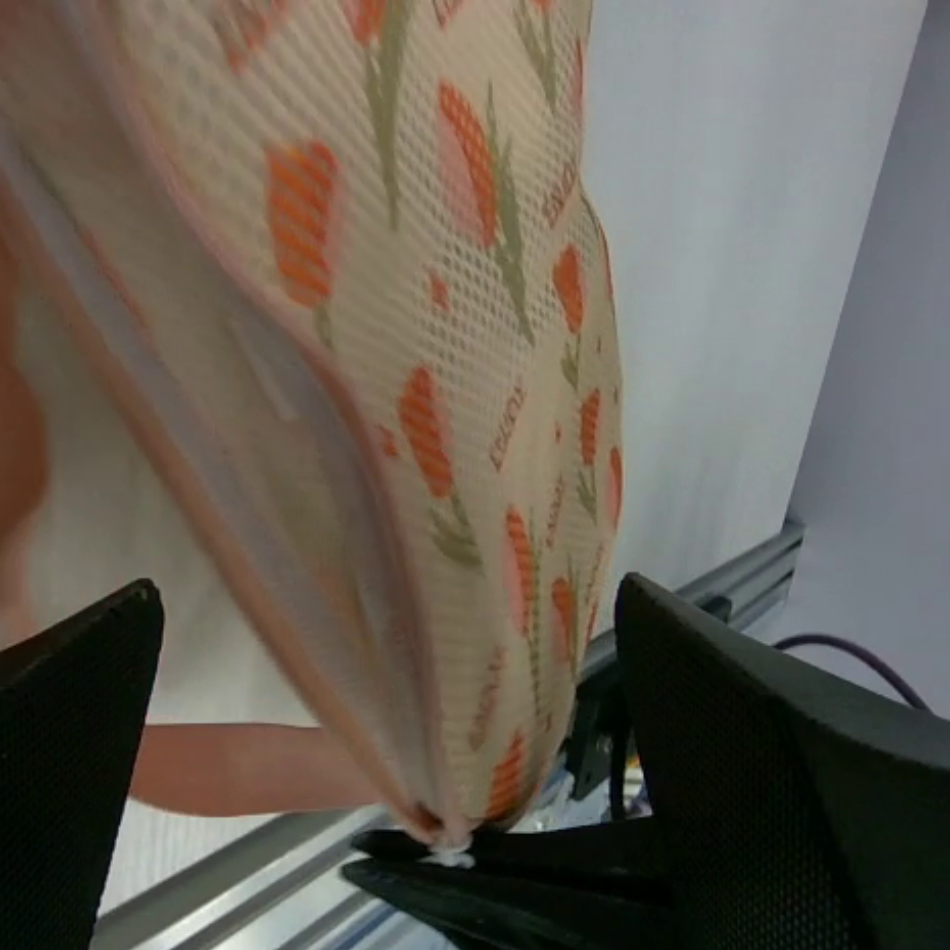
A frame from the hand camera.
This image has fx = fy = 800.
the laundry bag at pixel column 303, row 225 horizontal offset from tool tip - 0.4 inches to the left
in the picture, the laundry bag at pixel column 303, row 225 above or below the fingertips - above
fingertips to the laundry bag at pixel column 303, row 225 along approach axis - 0.9 inches
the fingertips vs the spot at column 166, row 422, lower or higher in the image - lower
